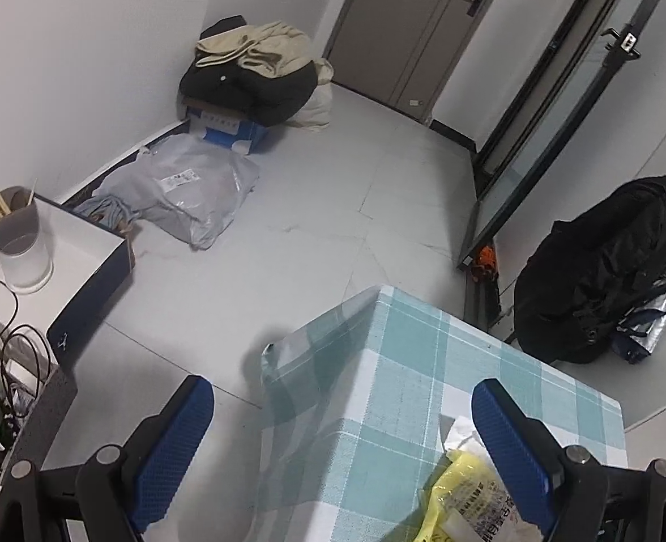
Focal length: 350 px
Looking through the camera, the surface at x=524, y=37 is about 161 centimeters away.
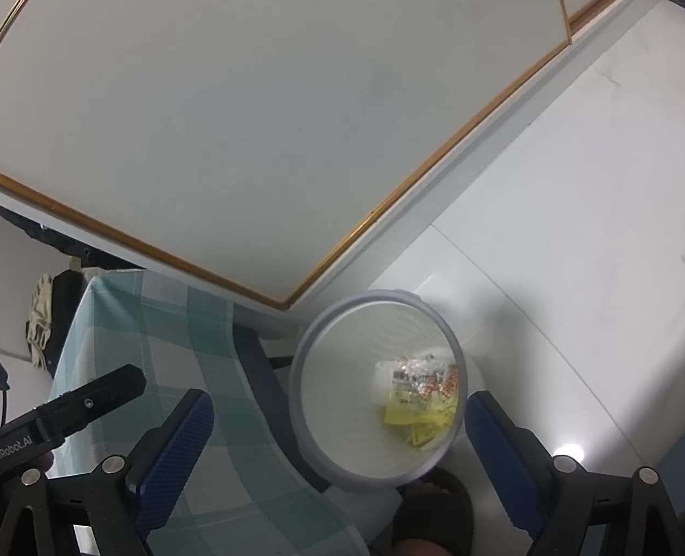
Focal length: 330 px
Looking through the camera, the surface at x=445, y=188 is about 53 centimeters away.
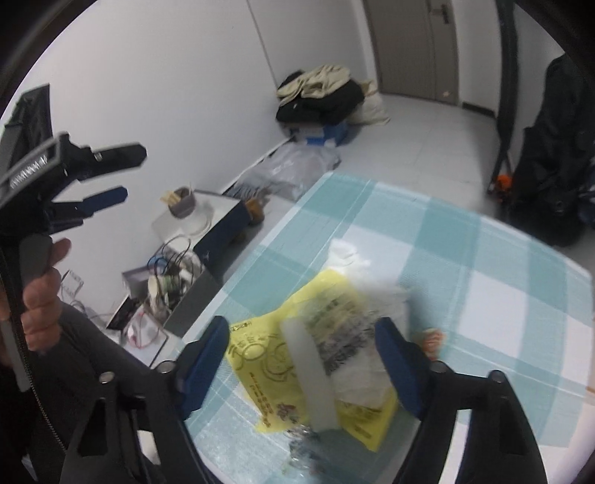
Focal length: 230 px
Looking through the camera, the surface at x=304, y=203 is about 29 centimeters away.
